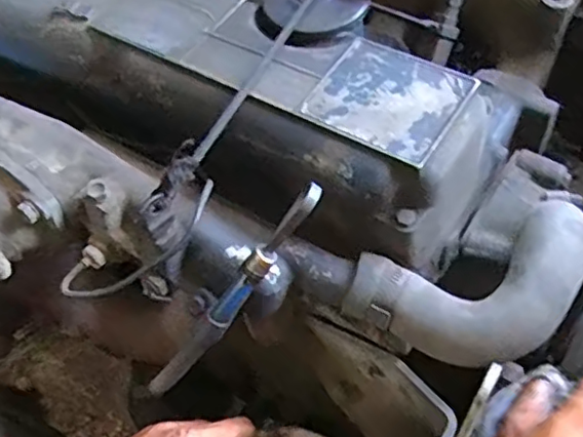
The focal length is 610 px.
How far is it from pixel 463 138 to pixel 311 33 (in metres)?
0.12

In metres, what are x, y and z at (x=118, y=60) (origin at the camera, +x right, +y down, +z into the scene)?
(-0.122, -0.112, 0.431)

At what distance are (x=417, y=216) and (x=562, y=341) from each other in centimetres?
16.0

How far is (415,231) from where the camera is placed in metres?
0.36

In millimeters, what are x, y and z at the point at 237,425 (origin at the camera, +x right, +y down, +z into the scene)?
(-37, 140, 415)

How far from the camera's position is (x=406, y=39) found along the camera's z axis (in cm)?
54.0

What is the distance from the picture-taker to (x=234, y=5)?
17.03 inches

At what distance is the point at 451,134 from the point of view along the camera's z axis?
34.7 centimetres

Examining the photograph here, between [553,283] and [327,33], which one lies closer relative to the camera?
[553,283]

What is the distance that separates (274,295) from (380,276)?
6.6 cm

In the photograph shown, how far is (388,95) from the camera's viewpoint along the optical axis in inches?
14.50

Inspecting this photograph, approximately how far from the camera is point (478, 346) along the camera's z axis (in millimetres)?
337

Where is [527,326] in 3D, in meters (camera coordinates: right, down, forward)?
(0.128, 0.059, 0.334)

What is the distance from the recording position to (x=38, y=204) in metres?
0.39

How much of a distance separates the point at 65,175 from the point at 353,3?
8.82 inches

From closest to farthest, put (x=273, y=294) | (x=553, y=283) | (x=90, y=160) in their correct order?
1. (x=553, y=283)
2. (x=273, y=294)
3. (x=90, y=160)

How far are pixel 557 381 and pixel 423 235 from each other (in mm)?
145

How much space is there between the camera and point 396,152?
0.34m

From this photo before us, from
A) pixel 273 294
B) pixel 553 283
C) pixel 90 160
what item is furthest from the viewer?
pixel 90 160

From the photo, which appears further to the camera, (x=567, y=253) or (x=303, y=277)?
(x=303, y=277)

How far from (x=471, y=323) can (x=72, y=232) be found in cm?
27.2

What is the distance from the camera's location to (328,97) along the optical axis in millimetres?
374
